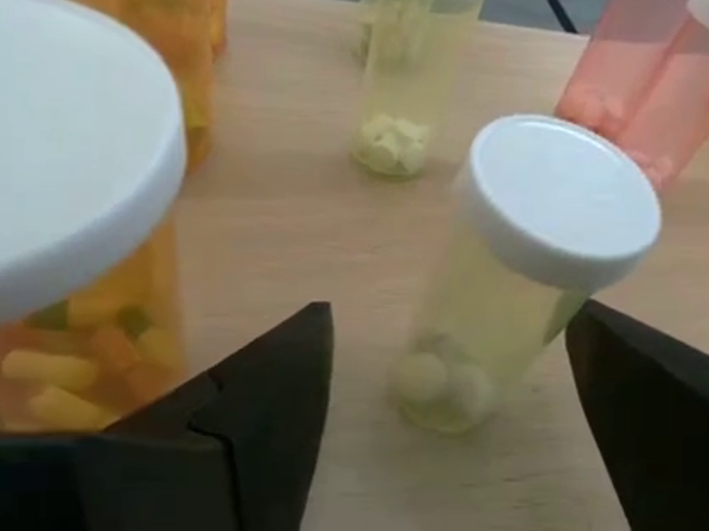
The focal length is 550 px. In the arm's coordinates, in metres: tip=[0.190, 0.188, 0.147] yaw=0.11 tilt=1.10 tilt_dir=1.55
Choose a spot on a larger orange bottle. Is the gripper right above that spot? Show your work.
Larger orange bottle: at (2, 242)
Spot straight below the gripper: (450, 326)
Gap right in the image: about -0.055 m
Gap up in the image: about -0.031 m (measured in the arm's xy plane; from this camera angle, the point appears above the landing spot)
Image right, in the arm's axes = (cos(yaw), sin(yaw)) = (cos(0.11), sin(0.11)) = (0.994, 0.110)
Image up, in the arm's axes = (-sin(yaw), cos(yaw)) = (-0.110, 0.994)
Move = gap right * image right + gap up * image up = -0.055 * (0.994, 0.110) + (-0.031) * (-0.110, 0.994) = (-0.051, -0.037) m
New position = tip + move = (0.190, 0.188) + (-0.051, -0.037) = (0.139, 0.151) m
Distance to move = sqrt((-0.051)^2 + (-0.037)^2) = 0.063 m
Lined up (within 0.02 m)? 0.063 >= 0.02, so no
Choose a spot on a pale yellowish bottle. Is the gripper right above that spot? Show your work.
Pale yellowish bottle: at (505, 302)
Spot straight below the gripper: (450, 326)
Gap right in the image: about -0.003 m
Gap up in the image: about -0.016 m (measured in the arm's xy plane; from this camera angle, the point appears above the landing spot)
Image right, in the arm's axes = (cos(yaw), sin(yaw)) = (cos(0.11), sin(0.11)) = (0.994, 0.110)
Image up, in the arm's axes = (-sin(yaw), cos(yaw)) = (-0.110, 0.994)
Move = gap right * image right + gap up * image up = -0.003 * (0.994, 0.110) + (-0.016) * (-0.110, 0.994) = (-0.001, -0.016) m
New position = tip + move = (0.190, 0.188) + (-0.001, -0.016) = (0.189, 0.172) m
Distance to move = sqrt((-0.001)^2 + (-0.016)^2) = 0.016 m
Lined up (within 0.02 m)? 0.016 < 0.02, so yes
